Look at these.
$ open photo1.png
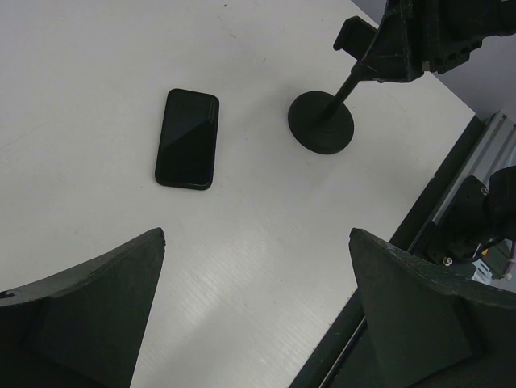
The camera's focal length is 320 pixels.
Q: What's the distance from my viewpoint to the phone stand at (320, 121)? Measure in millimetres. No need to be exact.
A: ~496 millimetres.
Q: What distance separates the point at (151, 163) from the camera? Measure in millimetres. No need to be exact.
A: ~416 millimetres.
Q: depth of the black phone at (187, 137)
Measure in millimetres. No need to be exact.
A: ~433 millimetres.
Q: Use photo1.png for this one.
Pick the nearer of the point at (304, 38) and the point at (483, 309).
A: The point at (483, 309).
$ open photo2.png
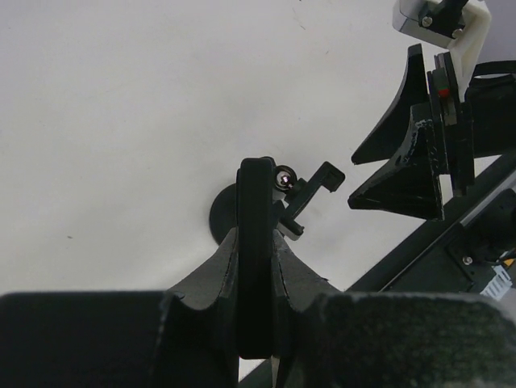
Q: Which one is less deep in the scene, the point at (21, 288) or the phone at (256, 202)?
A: The phone at (256, 202).
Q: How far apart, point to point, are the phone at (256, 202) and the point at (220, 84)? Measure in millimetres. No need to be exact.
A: ~447 millimetres.
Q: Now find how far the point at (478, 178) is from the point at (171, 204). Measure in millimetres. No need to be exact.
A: ~548 millimetres.
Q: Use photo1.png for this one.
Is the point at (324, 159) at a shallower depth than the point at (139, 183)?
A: No.
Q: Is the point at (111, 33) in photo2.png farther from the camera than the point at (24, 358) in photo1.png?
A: Yes.
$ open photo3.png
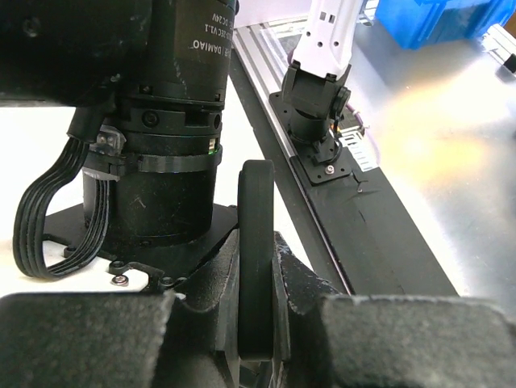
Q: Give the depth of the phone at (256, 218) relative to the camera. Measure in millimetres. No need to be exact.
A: ~113 millimetres.
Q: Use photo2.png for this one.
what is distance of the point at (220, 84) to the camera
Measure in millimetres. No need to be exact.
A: ~515 millimetres.
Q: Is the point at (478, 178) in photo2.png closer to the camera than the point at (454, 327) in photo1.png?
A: No.
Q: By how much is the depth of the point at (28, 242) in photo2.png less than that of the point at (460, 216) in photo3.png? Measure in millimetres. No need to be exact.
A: 86 millimetres.
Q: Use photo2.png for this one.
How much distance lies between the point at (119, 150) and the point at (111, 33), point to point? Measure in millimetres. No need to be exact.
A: ~207 millimetres.
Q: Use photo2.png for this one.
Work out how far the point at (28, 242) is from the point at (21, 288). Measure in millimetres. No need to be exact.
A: ~55 millimetres.
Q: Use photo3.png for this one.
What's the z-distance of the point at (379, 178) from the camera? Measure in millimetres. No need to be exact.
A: ~499 millimetres.
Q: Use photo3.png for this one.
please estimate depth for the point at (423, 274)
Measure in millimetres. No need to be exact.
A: ~427 millimetres.
